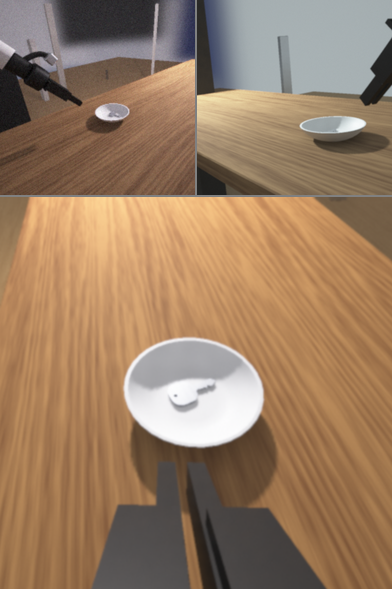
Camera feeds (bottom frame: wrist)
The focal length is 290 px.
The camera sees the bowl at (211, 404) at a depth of 10 inches.
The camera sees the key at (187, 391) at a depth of 10 inches.
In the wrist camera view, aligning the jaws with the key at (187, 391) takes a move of 1 inch to the right and 1 inch up.
